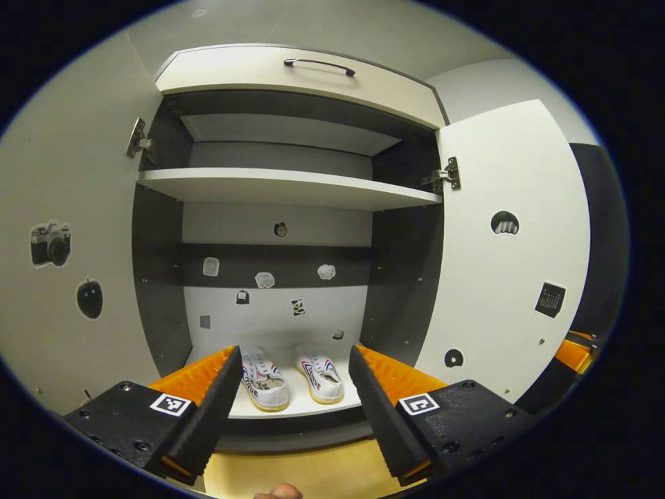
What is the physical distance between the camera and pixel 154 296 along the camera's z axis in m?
0.263

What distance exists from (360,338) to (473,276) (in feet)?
1.308

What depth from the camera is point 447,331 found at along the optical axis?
31.5cm

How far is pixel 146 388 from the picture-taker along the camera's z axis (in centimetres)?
5.1

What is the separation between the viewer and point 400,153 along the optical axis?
1.417ft

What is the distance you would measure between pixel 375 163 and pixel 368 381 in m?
0.549

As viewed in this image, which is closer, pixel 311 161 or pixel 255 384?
pixel 255 384

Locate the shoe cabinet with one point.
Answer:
(296,69)

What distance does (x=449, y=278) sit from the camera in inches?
12.76

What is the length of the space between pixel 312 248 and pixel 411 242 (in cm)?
22.7

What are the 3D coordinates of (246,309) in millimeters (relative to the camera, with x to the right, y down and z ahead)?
(-200, 162, 475)

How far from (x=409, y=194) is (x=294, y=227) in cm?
27.6

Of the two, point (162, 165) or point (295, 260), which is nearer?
point (162, 165)

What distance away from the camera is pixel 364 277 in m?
0.568

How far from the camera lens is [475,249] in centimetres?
28.4

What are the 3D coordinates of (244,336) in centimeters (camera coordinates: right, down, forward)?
(-21.0, 24.5, 47.5)

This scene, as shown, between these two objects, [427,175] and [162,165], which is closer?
[162,165]

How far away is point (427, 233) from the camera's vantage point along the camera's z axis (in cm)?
37.8
